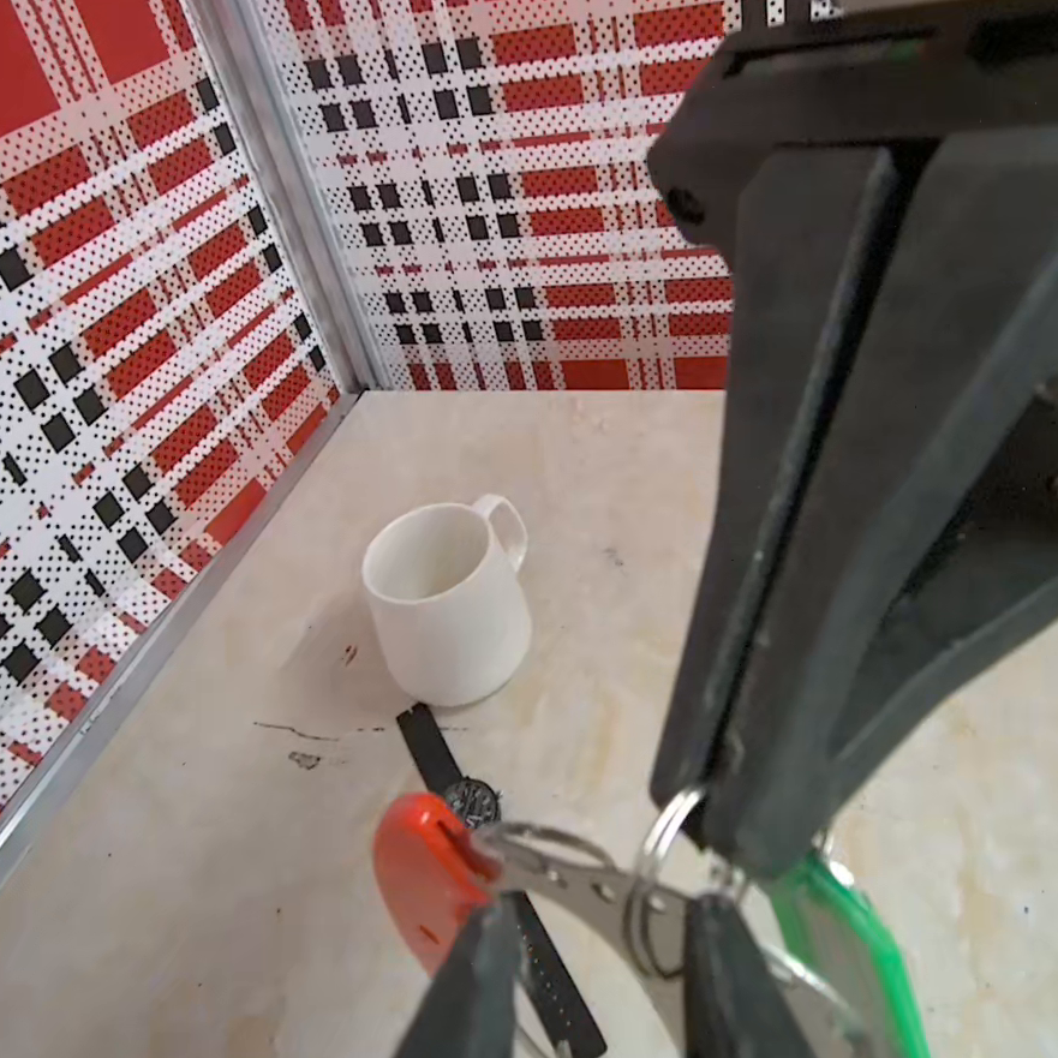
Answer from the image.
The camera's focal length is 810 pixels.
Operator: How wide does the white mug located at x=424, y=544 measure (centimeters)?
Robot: 8.8
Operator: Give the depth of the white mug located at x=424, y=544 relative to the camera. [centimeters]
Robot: 50.9
